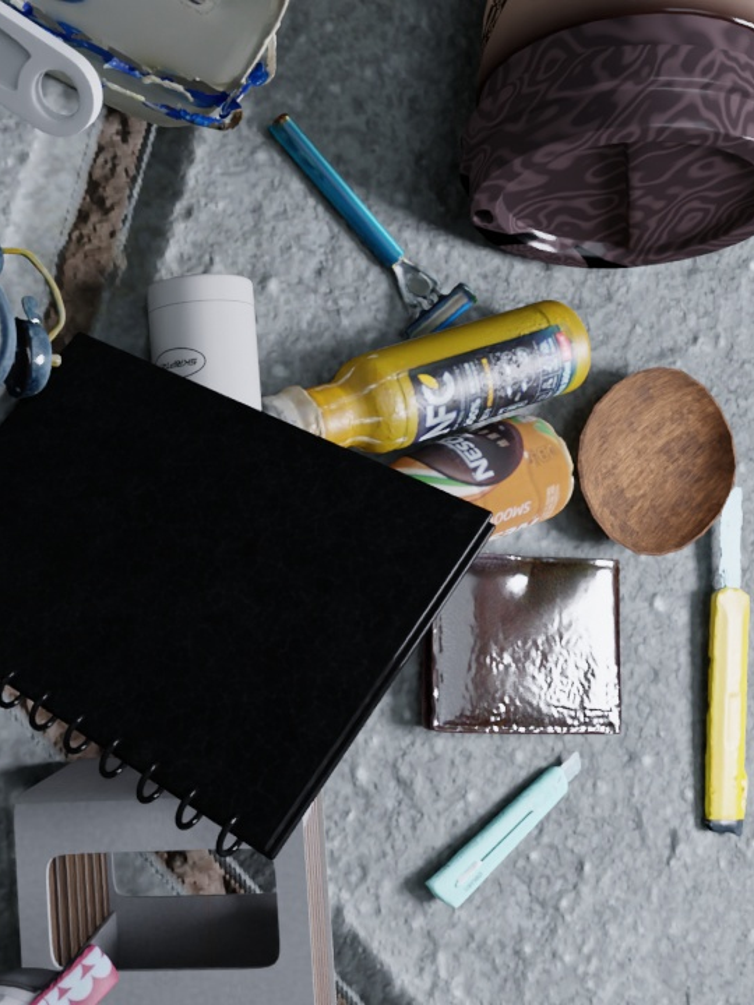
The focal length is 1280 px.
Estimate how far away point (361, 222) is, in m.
0.677
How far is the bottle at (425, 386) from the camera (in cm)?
67.3
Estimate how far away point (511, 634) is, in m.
0.686
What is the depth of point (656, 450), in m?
0.728
